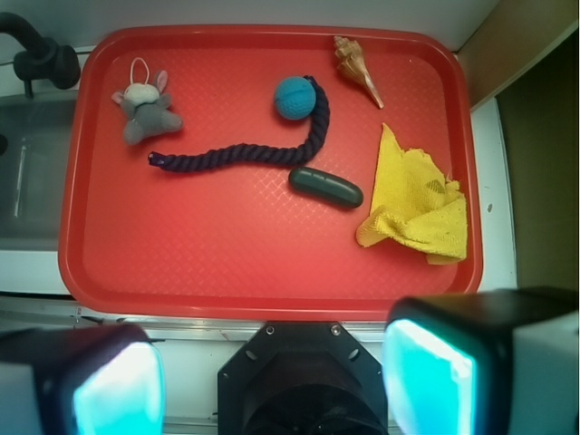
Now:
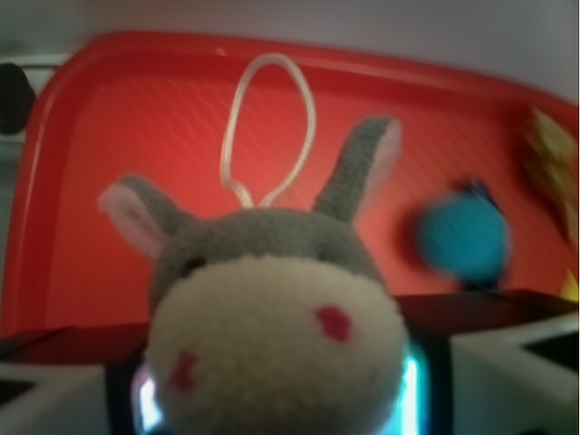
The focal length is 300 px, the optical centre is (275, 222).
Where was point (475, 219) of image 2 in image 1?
[294, 84]
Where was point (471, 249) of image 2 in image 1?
[294, 97]
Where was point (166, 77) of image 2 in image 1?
[150, 49]
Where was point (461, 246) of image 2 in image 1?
[289, 96]
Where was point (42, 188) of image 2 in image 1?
[89, 105]
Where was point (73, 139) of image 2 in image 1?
[104, 84]
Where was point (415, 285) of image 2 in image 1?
[283, 132]
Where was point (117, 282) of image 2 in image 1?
[129, 149]
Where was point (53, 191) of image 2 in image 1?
[94, 108]
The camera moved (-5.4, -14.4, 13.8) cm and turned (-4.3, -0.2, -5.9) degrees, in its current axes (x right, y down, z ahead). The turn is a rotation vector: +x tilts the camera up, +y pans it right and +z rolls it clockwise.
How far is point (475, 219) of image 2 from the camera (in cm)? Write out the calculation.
Match in image 1: (294, 84)
Lens distortion: too large to triangulate
Depth by eye: about 12.5 cm
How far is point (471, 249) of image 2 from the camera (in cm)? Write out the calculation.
Match in image 1: (294, 97)
Lens distortion: too large to triangulate
Depth by eye: about 12.5 cm
